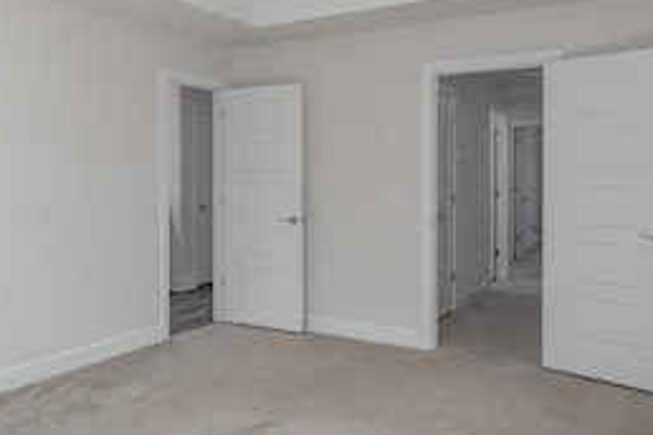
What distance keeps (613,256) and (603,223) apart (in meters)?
0.21

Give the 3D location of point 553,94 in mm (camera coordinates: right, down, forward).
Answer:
(1410, -810, 4755)

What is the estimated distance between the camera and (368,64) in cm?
544

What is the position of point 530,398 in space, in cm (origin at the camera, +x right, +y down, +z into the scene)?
(111, 101, 427)

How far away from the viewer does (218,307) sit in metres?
6.02

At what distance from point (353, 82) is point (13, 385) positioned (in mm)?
3301

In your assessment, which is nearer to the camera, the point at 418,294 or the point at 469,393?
the point at 469,393

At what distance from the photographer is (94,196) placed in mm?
4511

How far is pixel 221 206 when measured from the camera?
236 inches

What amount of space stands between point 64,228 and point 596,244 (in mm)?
3342

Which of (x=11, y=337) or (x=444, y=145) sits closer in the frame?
(x=11, y=337)

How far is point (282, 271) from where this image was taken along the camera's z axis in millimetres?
5714

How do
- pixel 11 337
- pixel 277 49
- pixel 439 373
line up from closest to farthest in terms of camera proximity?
1. pixel 11 337
2. pixel 439 373
3. pixel 277 49

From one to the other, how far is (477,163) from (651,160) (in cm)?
343

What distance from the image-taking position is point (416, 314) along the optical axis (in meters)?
5.37

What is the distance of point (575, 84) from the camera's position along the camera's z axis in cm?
466

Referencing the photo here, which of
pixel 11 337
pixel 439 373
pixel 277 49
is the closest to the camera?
pixel 11 337

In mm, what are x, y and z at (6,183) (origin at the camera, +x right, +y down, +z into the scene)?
(-1905, -204, 3857)

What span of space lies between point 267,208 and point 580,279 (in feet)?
7.74

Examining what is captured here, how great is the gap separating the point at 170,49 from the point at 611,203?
3178mm

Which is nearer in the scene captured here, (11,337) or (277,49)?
(11,337)

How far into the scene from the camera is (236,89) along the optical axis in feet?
19.0

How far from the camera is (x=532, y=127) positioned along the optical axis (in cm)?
1100
